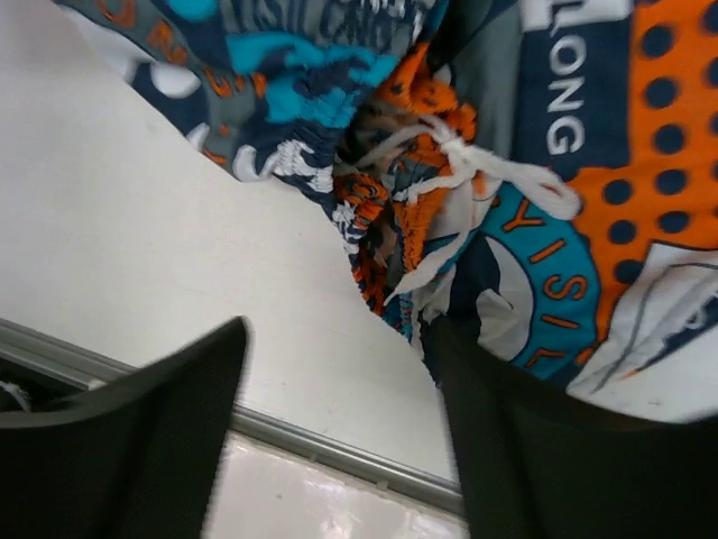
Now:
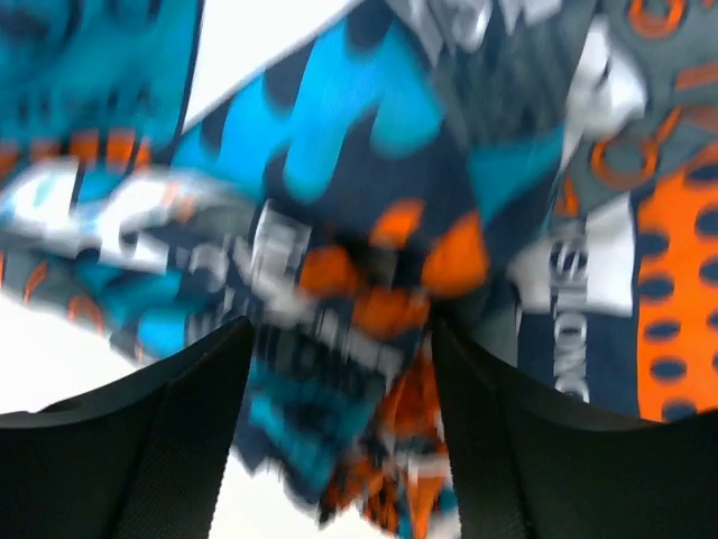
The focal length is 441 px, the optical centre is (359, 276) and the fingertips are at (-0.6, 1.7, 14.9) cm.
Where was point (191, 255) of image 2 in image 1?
out of view
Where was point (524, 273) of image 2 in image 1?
out of view
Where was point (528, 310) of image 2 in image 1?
[527, 27]
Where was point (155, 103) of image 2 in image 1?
out of view
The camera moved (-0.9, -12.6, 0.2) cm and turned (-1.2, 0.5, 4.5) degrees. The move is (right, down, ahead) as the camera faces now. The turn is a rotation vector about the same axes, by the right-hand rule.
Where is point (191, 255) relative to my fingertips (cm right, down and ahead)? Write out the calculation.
In image 1: out of view, so can't triangulate
Depth by eye ≈ 13.4 cm
Right of the camera = (x - centre x) · depth / focal length = (191 - 359) · 13.4 / 441 = -5.1 cm
Down from the camera = (y - centre y) · depth / focal length = (255 - 276) · 13.4 / 441 = -0.6 cm
Offset = (right, down, depth) - fingertips = (-5.1, -0.6, 13.4) - (-0.6, 1.7, 14.9) = (-4.5, -2.3, -1.5) cm
Between the fingers? no
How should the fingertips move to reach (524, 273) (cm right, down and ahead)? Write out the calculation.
In image 1: out of view, so can't triangulate
Depth by eye ≈ 16.6 cm
Right of the camera = (x - centre x) · depth / focal length = (524 - 359) · 16.6 / 441 = 6.2 cm
Down from the camera = (y - centre y) · depth / focal length = (273 - 276) · 16.6 / 441 = -0.1 cm
Offset = (right, down, depth) - fingertips = (6.2, -0.1, 16.6) - (-0.6, 1.7, 14.9) = (6.8, -1.8, 1.7) cm
Between the fingers? no
